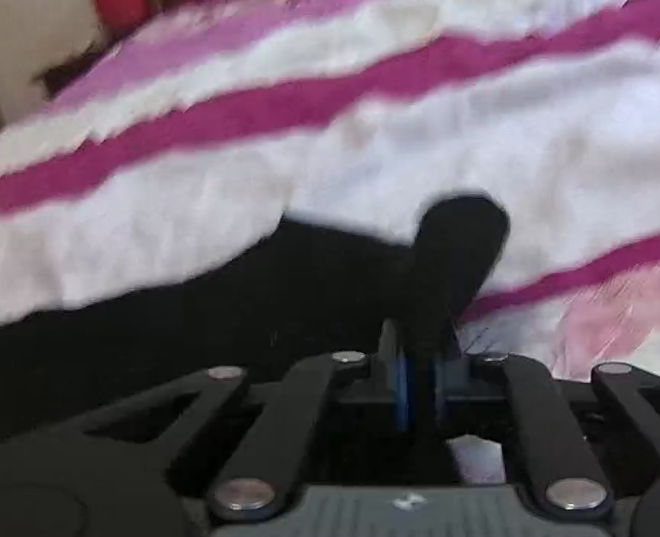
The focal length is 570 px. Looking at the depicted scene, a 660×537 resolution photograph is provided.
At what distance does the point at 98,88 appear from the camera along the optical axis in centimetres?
105.5

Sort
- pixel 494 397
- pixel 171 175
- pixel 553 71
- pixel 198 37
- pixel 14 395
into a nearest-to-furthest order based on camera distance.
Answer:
pixel 494 397 → pixel 14 395 → pixel 553 71 → pixel 171 175 → pixel 198 37

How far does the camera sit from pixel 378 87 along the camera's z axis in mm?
418

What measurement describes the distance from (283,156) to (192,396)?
0.938 ft

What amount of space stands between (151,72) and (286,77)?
551mm

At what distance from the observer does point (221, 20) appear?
4.138 feet

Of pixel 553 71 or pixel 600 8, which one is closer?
pixel 553 71

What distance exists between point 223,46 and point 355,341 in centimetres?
85.6

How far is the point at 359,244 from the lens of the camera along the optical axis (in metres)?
0.246

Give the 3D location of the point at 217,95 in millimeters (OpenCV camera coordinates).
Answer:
(-123, -180, 578)

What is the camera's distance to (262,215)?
306mm

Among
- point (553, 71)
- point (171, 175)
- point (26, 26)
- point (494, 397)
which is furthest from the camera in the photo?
point (26, 26)

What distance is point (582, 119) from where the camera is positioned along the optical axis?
266 mm

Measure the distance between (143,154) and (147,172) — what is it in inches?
3.58

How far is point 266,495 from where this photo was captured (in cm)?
6.1

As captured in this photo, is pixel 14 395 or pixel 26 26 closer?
pixel 14 395

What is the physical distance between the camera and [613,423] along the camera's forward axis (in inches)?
2.98

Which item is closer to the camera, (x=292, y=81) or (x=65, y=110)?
(x=292, y=81)

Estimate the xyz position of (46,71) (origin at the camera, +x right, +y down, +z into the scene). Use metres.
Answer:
(-1.041, -0.661, 1.778)

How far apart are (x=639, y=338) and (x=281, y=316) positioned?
136mm

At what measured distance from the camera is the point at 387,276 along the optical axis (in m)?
0.225

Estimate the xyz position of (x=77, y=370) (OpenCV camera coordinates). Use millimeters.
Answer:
(-119, 50, 247)

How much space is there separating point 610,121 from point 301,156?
18.5cm
